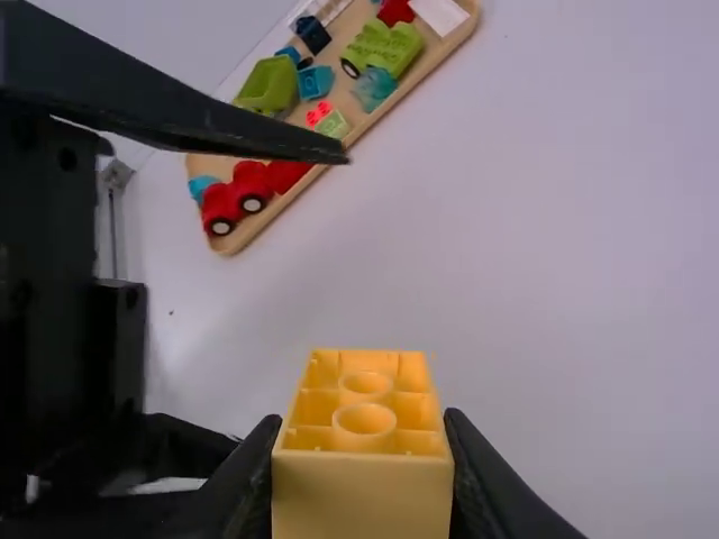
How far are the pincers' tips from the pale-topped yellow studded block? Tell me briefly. 21 mm.
